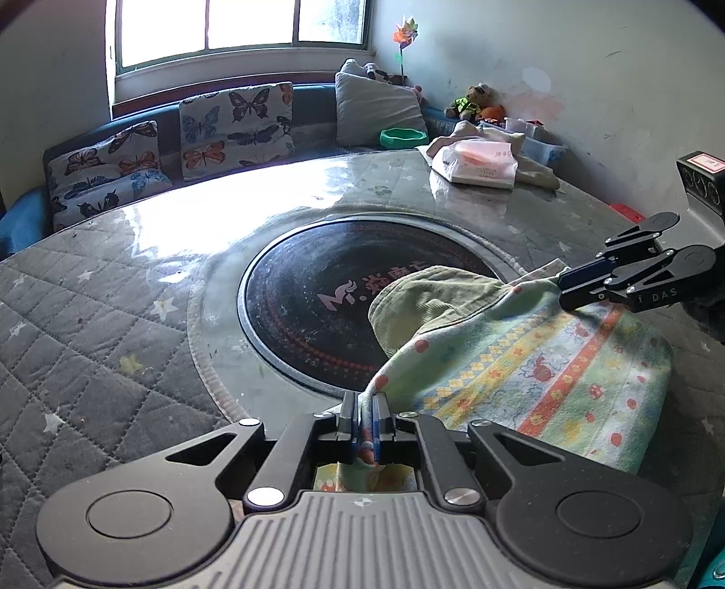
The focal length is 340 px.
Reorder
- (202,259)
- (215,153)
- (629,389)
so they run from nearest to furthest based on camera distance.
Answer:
(629,389) → (202,259) → (215,153)

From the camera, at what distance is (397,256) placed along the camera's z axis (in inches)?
12.79

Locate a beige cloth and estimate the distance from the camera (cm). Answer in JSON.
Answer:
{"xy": [539, 172], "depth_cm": 55.9}

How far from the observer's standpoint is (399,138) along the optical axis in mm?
1615

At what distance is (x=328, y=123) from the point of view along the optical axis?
1.78m

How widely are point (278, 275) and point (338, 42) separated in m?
3.02

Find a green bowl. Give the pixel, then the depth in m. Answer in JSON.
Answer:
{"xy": [403, 136], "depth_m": 1.750}

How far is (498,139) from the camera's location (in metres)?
0.59

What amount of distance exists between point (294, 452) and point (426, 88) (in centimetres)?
271.7

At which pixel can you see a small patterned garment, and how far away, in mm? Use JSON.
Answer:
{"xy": [521, 363], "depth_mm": 195}

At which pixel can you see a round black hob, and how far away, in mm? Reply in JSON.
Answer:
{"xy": [308, 290], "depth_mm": 276}

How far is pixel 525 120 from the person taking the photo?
5.232 feet

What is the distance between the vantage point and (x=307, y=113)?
1.69m

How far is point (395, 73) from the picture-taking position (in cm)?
222.4

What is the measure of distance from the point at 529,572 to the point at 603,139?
1.98m

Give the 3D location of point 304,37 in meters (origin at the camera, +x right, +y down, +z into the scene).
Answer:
(-0.504, -2.333, 2.042)

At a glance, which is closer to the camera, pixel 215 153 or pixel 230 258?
pixel 230 258

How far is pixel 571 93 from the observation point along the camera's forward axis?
1268 millimetres

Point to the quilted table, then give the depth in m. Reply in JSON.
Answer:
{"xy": [91, 317], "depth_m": 0.227}

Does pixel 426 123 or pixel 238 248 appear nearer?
pixel 238 248

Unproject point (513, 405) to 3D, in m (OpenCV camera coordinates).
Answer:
(0.080, 0.047, 0.166)

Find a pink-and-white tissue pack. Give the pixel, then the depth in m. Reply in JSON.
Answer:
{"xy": [476, 163], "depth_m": 0.479}

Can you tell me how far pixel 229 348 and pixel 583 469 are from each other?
21.7cm
